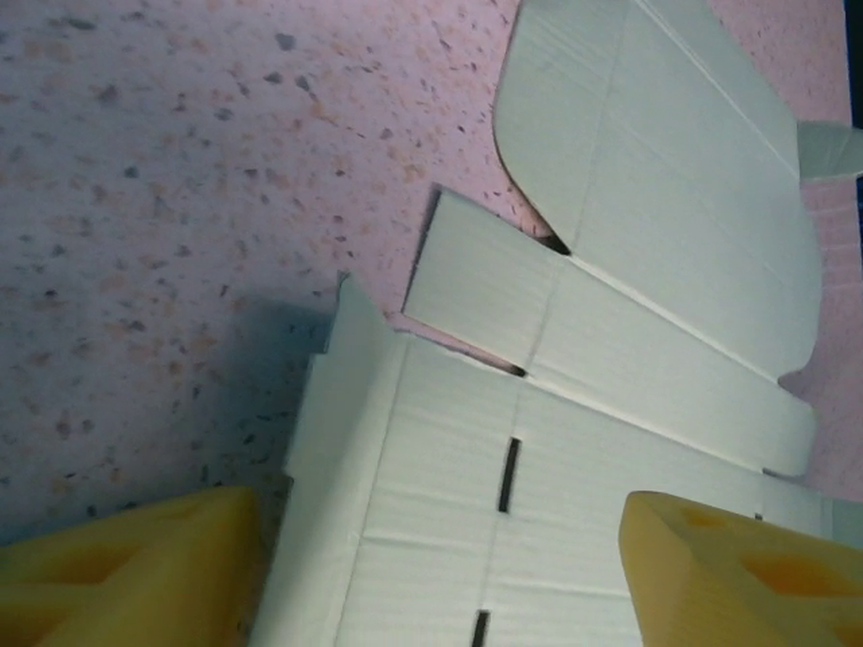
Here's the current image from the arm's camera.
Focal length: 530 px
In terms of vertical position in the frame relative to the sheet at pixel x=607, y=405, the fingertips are further down.
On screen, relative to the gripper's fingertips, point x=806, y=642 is lower.
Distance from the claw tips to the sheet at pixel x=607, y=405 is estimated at 3.9 in.
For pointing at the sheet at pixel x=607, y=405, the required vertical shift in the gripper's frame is down.
